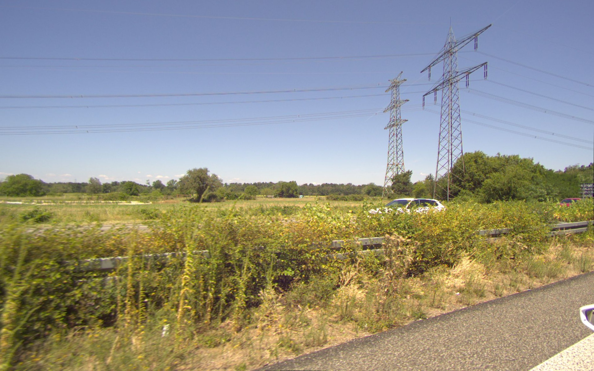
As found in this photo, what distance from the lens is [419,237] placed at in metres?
5.16

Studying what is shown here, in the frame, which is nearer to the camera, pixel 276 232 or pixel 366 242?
pixel 276 232

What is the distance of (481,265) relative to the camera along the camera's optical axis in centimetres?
544

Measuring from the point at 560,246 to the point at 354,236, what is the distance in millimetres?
5888

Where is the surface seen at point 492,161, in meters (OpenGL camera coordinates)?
(44.61, 5.82, -70.30)

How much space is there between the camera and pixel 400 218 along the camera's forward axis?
5.66 meters

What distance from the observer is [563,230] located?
25.6ft

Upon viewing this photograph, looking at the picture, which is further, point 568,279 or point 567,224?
point 567,224

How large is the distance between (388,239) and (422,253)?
1.50 m

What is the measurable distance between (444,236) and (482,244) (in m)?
1.50

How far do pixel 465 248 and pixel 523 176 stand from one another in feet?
221

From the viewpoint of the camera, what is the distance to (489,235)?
6462 mm

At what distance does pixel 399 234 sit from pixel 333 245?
1.28 metres

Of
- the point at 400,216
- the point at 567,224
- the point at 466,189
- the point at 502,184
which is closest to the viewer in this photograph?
the point at 400,216

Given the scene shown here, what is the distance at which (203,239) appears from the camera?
3831 millimetres

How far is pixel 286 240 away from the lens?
4.00 m

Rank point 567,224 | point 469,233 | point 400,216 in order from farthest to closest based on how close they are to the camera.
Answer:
point 567,224 > point 469,233 > point 400,216

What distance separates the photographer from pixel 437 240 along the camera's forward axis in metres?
5.68

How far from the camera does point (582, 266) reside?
238 inches

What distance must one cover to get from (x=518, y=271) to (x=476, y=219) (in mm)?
1246

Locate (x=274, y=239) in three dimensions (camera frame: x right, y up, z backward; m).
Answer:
(-0.33, -0.66, -4.04)

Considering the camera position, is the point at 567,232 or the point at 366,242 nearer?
the point at 366,242

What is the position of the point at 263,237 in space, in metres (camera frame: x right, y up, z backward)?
(-0.47, -0.63, -4.02)
